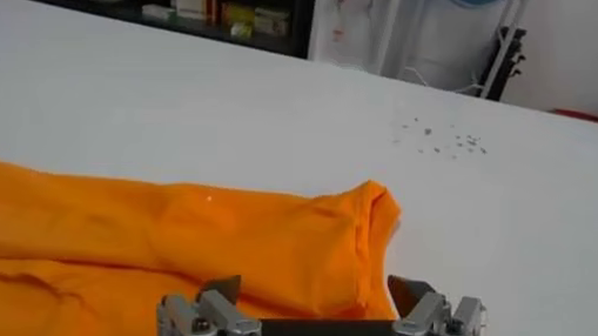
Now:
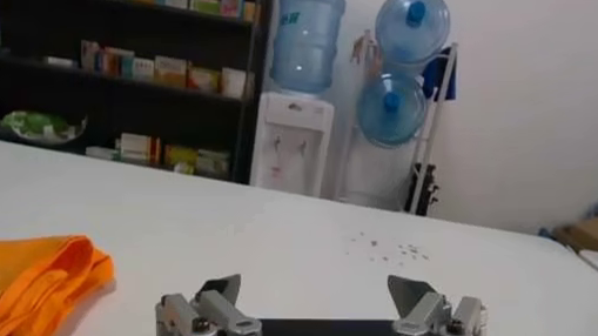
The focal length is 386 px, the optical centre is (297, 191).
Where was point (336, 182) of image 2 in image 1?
[405, 47]
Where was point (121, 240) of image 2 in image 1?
[166, 121]
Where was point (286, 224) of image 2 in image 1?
[334, 107]
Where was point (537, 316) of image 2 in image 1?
[597, 227]
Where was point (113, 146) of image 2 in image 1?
[169, 4]
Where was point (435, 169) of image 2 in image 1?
[524, 36]
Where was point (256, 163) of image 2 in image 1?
[317, 26]
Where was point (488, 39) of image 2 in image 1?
out of view
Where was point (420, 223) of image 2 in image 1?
[486, 110]
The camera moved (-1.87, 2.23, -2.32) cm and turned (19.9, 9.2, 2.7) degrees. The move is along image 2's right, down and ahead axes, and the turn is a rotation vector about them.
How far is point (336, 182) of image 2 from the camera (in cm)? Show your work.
Same point in image 1: (405, 47)
Lens distortion: small
Without the rotation = (405, 47) rotated by (-19.9, -9.2, -2.7) degrees = (332, 186)
Disparity in x = 332 - 336 = -4 px, too small to triangulate
Depth ≈ 192.5 cm
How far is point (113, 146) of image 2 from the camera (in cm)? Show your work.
Same point in image 1: (169, 4)
Lens distortion: small
Without the rotation = (169, 4) rotated by (-19.9, -9.2, -2.7) degrees = (106, 151)
Disparity in x = 106 - 113 = -7 px, too small to triangulate
Depth ≈ 195.4 cm
